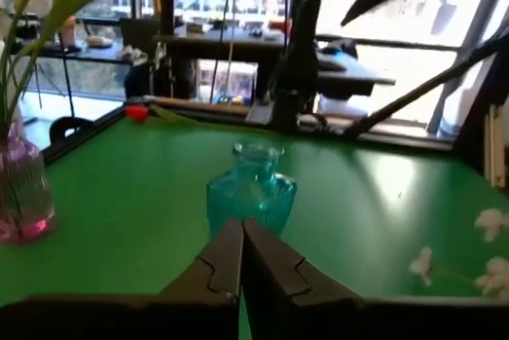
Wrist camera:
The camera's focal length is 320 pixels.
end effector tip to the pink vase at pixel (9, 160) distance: 11.4 in.
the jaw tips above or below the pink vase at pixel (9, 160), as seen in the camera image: Below.
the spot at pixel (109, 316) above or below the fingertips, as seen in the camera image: Below.
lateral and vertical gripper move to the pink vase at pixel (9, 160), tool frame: Left: 8.3 in, then down: 1.3 in.
